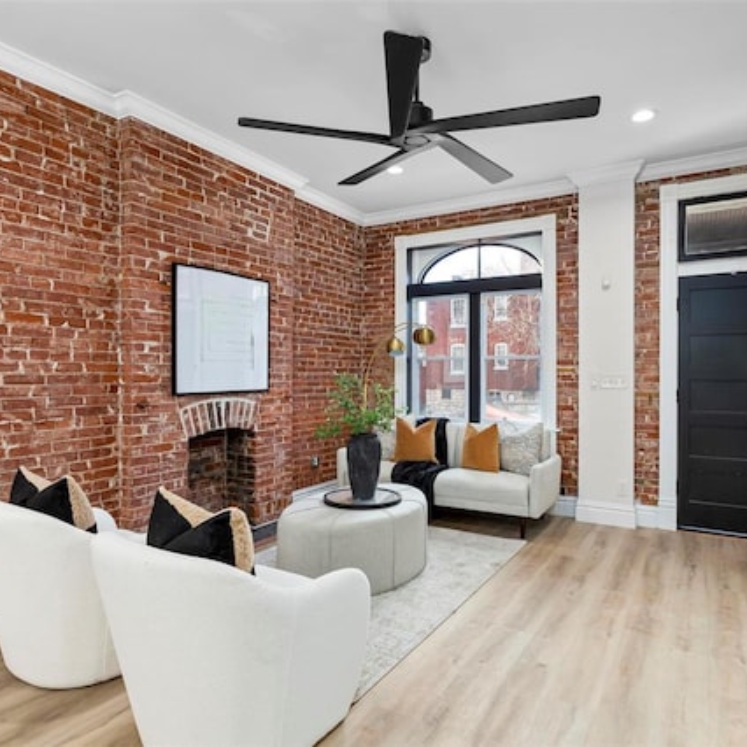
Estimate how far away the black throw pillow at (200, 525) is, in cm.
174.1
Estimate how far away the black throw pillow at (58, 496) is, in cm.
229.9
